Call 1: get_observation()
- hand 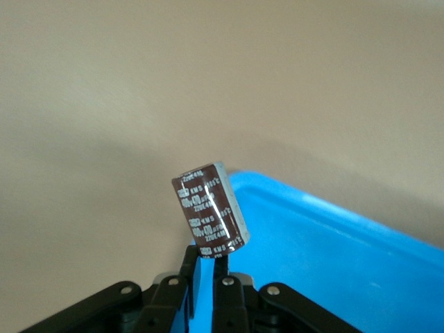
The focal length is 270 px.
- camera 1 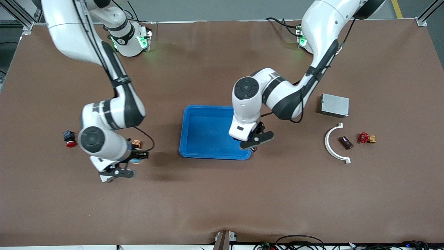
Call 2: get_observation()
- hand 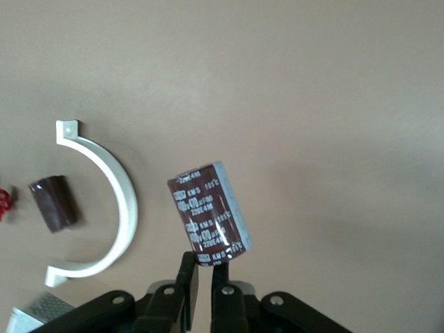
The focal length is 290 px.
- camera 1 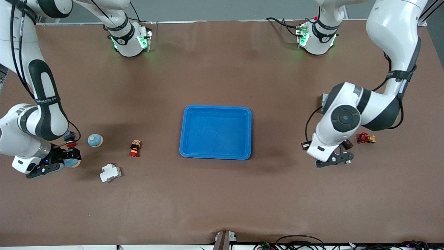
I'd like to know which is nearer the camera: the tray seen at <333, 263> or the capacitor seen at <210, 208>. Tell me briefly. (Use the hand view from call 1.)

The capacitor, I think.

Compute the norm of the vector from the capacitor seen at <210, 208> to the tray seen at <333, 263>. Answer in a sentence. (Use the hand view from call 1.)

It's about 21.5 cm.

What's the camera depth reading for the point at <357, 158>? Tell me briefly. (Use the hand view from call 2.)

Looks like 27.9 cm.

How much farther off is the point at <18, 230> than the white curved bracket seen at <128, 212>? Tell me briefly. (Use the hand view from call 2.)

About 5.4 cm further away.

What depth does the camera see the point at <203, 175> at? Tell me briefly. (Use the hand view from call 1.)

13.0 cm, roughly.

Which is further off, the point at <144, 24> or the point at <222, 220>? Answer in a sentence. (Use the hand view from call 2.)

The point at <144, 24> sits farther back.

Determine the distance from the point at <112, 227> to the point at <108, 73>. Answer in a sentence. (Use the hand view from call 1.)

It's about 17.8 cm.

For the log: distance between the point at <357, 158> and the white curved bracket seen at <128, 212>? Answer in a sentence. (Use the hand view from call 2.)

It's about 24.0 cm.

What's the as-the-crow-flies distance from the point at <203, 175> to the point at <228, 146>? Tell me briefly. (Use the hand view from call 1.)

About 17.2 cm apart.

